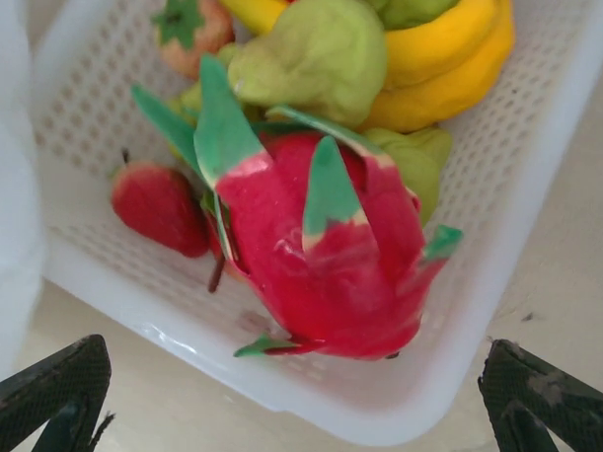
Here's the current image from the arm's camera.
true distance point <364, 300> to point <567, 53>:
16 cm
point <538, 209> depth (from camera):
18 cm
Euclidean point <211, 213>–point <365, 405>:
13 cm
